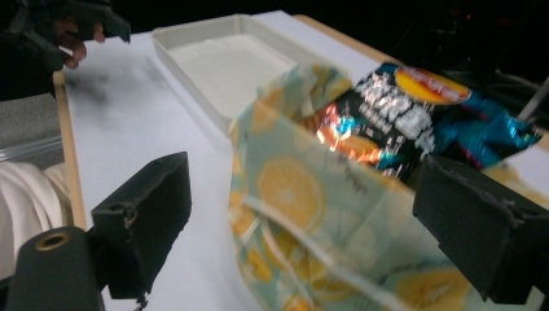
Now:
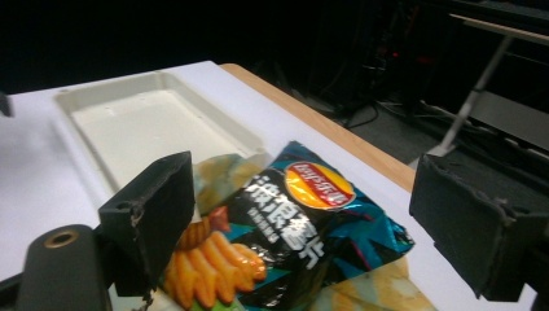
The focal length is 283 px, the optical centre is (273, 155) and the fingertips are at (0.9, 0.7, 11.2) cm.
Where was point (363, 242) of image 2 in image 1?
[474, 143]
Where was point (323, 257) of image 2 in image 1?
[433, 152]
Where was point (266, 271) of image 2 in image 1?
[380, 156]
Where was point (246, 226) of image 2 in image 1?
[358, 119]
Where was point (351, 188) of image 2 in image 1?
[465, 87]
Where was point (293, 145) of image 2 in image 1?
[388, 64]
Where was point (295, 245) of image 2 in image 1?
[410, 133]
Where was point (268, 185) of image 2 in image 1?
[378, 84]
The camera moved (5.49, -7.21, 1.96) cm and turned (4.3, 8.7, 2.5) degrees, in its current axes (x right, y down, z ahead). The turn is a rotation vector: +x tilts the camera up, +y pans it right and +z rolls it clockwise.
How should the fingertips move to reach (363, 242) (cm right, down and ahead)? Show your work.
In image 1: (474, 143)
Lens distortion: small
Without the rotation = (474, 143) rotated by (-4.3, -8.7, -2.5) degrees = (415, 157)
Shift in y = 157 - 242 = -85 px
Pixels from centre = 157 - 155 = 2 px
Depth = (focal length * move down - pixels from centre * move ahead) / shift = (283 * (-7.21) - 2 * 1.96) / (-85) = (-2040.43 - 3.92) / (-85) = -2044.35 / (-85) = 24.1 cm
Right of the camera = (x - centre x) * depth / focal length = (363 - 273) * 24.1 / 283 = 7.7 cm
Down from the camera = (y - centre y) * depth / focal length = (242 - 155) * 24.1 / 283 = 7.4 cm
Offset = (right, down, depth) - fingertips = (7.7, 7.4, 24.1) - (0.9, 0.7, 11.2) = (6.8, 6.7, 12.9) cm
Between the fingers? no
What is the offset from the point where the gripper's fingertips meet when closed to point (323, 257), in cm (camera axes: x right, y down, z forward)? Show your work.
In image 1: (433, 152)
Lens distortion: small
Without the rotation = (433, 152) rotated by (-4.3, -8.7, -2.5) degrees = (381, 167)
Shift in y = 167 - 257 = -90 px
Pixels from centre = 167 - 155 = 12 px
Depth = (focal length * move down - pixels from centre * move ahead) / shift = (283 * (-7.21) - 12 * 1.96) / (-90) = (-2040.43 - 23.52) / (-90) = -2063.95 / (-90) = 22.9 cm
Right of the camera = (x - centre x) * depth / focal length = (323 - 273) * 22.9 / 283 = 4.0 cm
Down from the camera = (y - centre y) * depth / focal length = (257 - 155) * 22.9 / 283 = 8.3 cm
Offset = (right, down, depth) - fingertips = (4.0, 8.3, 22.9) - (0.9, 0.7, 11.2) = (3.1, 7.6, 11.7) cm
Between the fingers? no
